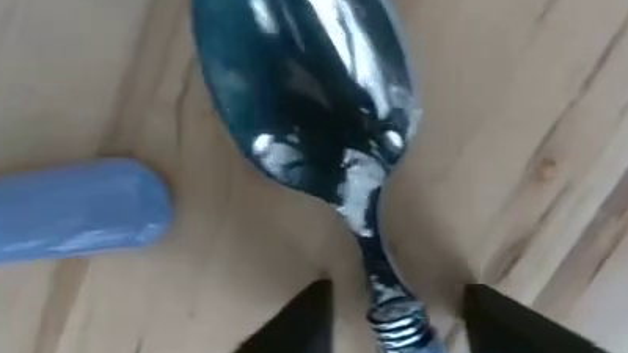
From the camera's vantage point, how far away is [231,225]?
9.5 cm

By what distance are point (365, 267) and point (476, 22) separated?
0.152 ft

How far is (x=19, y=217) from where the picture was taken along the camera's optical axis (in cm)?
9.4

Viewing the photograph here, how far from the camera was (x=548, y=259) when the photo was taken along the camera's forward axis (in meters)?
0.094

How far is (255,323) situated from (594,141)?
0.074 metres

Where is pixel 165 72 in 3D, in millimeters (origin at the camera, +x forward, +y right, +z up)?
(88, -24, 17)

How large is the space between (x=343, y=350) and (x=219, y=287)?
2.8cm

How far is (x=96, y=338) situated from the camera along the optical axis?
106mm

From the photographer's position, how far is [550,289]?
0.096 metres

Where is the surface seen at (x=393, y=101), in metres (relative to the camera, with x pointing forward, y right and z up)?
(0.082, 0.013, 0.012)

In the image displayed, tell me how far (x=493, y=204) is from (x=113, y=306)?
77 millimetres

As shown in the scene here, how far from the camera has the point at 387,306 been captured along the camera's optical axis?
94mm

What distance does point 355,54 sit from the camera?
80 mm

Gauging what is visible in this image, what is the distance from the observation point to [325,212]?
9.2cm

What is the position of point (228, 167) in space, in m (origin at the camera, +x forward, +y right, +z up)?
(0.091, -0.015, 0.001)

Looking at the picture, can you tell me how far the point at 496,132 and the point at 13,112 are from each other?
0.083 m

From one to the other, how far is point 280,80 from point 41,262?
5.8 cm

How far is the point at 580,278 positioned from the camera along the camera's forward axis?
0.095 metres

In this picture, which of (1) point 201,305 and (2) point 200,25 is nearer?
(2) point 200,25
